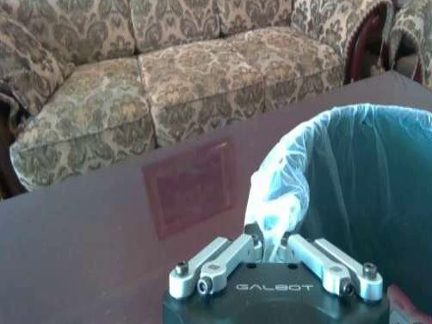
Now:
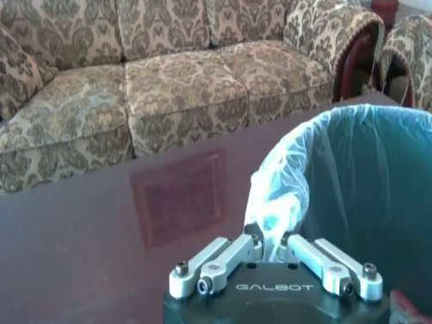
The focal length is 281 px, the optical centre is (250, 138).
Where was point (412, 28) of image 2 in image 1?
[421, 7]
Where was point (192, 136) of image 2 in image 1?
[212, 123]
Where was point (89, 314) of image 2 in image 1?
[154, 285]
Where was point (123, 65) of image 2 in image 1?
[137, 57]
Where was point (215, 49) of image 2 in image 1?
[225, 38]
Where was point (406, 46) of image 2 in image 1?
[416, 26]
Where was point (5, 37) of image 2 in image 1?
[26, 34]
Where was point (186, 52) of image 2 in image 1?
[197, 41]
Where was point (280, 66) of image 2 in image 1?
[293, 51]
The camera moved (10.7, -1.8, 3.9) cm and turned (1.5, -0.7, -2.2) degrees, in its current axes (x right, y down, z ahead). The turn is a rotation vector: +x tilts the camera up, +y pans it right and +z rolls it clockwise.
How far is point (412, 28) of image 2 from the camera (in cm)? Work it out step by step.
Match in image 1: (421, 7)
Lens distortion: small, but non-square pixels can throw off triangulation
Depth by eye ≈ 145.8 cm
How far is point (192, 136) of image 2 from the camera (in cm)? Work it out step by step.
Match in image 1: (212, 123)
Lens distortion: small
Without the rotation = (212, 123) rotated by (-1.5, 0.7, 2.2) degrees = (216, 129)
Disparity in x = 216 - 192 = 24 px
Pixels from centre = 216 - 250 = -34 px
Depth = (focal length × move right - pixels from centre × move ahead) / disparity = (281 × 10.7 - (-34) × 3.9) / 24 = (3006.7 - (-132.6)) / 24 = 3139.3 / 24 = 130.8 cm
